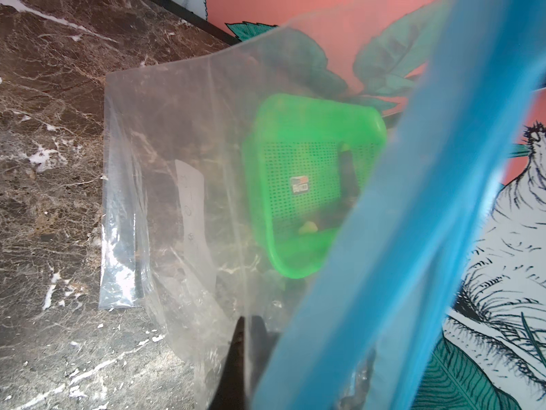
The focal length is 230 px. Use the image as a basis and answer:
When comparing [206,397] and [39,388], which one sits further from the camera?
[206,397]

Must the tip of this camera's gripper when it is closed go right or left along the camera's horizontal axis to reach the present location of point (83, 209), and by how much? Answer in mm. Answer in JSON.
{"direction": "left", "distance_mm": 226}

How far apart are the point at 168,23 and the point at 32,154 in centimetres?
25.6

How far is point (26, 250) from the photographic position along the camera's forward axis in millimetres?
228

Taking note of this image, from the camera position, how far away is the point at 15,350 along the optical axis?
0.223 metres

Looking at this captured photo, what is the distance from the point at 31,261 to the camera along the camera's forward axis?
232 mm

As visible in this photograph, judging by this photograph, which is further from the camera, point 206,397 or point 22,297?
point 206,397

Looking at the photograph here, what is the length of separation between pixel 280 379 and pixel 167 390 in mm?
377

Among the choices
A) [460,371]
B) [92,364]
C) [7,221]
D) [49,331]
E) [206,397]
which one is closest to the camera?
[7,221]

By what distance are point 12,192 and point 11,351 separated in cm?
15.9

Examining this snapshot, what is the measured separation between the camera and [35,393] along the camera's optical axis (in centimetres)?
23.4

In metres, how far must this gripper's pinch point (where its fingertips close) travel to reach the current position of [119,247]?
0.273

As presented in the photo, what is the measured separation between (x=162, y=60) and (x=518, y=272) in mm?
774

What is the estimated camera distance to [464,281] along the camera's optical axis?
593 millimetres

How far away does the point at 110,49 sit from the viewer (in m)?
0.281

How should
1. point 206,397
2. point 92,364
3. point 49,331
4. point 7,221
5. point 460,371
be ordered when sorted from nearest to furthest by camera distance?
1. point 7,221
2. point 49,331
3. point 92,364
4. point 206,397
5. point 460,371

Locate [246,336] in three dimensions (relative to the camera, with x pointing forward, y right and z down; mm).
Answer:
(82, -10, 43)

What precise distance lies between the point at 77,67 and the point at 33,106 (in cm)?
6.8

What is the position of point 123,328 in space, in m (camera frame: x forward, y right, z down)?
(0.289, -0.200, 0.153)

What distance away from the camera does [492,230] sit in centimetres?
56.6

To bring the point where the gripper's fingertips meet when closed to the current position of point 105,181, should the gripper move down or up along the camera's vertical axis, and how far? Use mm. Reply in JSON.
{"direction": "up", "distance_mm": 76}

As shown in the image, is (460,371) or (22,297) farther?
(460,371)

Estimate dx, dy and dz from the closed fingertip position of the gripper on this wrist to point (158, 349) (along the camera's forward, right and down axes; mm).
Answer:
(221, -155, 144)

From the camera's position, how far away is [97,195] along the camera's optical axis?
27.1 centimetres

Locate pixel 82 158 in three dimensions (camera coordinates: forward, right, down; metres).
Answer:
(0.261, -0.238, -0.054)

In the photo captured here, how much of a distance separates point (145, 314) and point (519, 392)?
719mm

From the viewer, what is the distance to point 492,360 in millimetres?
545
